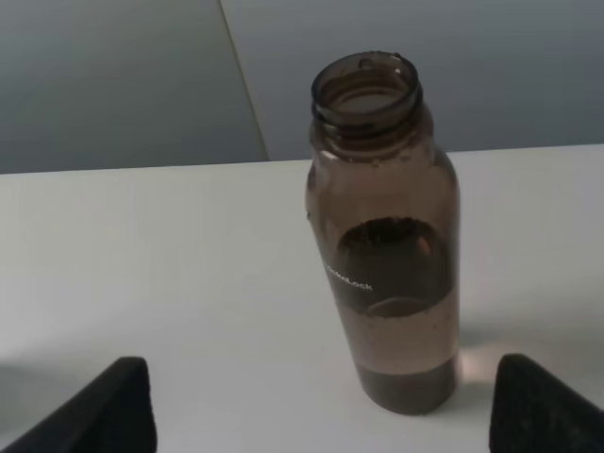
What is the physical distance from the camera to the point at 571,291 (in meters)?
0.399

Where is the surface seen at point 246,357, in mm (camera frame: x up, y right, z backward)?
(-90, -40, -402)

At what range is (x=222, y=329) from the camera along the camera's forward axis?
0.421m

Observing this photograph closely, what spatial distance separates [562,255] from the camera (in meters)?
0.421

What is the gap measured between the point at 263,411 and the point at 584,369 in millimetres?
202

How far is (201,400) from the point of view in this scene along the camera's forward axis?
0.384 m

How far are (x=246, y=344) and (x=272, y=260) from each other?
7.7 cm

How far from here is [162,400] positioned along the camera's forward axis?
38.9 cm

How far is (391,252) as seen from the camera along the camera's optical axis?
0.234 m

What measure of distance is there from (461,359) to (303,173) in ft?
0.735

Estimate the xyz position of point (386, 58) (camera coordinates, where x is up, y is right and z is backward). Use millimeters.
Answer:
(64, 31, -219)

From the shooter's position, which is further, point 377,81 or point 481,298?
point 481,298

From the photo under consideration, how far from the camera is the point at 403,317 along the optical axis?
0.268 meters

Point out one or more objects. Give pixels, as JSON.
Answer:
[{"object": "bottle", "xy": [382, 237]}]

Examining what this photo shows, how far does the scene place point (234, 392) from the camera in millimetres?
385

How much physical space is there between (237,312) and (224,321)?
11 mm
